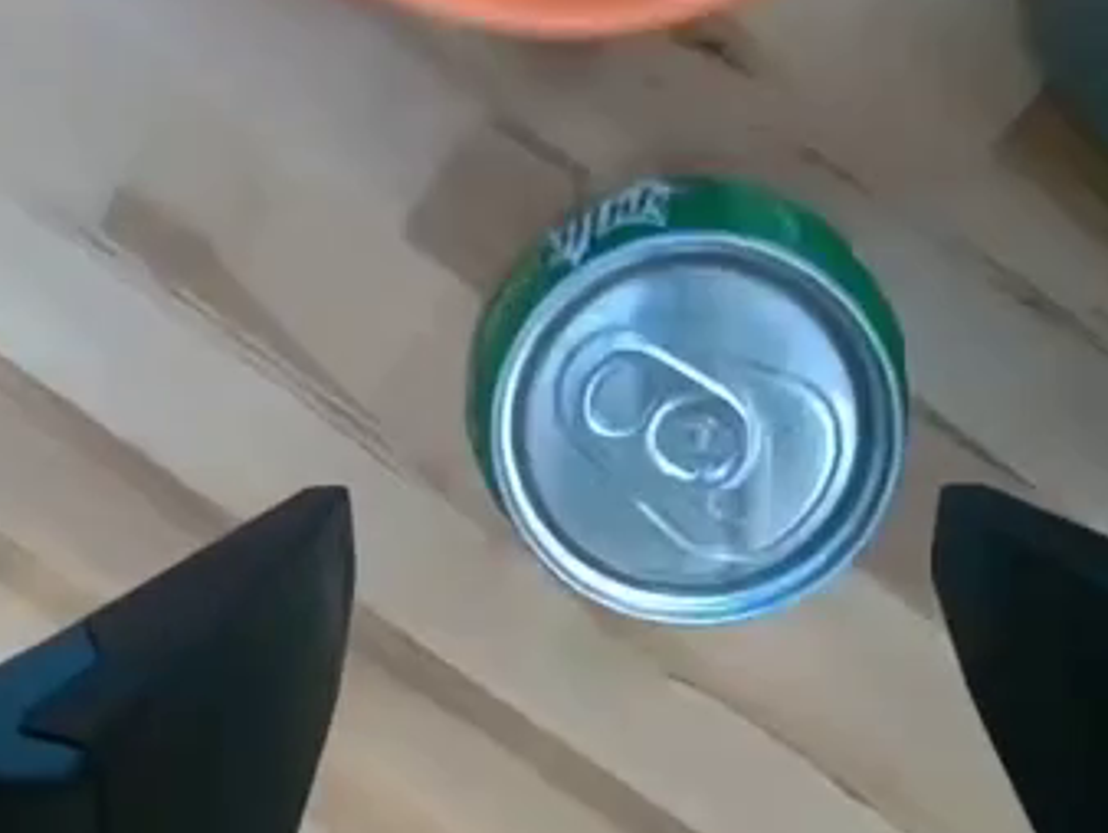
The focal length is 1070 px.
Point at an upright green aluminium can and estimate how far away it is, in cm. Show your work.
Location: (693, 424)
Opposite edges: (571, 218), (818, 589)
Size in pixels = sqrt((818 - 571)^2 + (589 - 218)^2) = 446 px
True size ≈ 6.2 cm
Distance from the camera = focal length * true size / size in pixels = 1070 * 6.2 / 446 = 14.9 cm
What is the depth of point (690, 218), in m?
0.138
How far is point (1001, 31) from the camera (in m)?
0.240
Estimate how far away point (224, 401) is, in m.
0.273
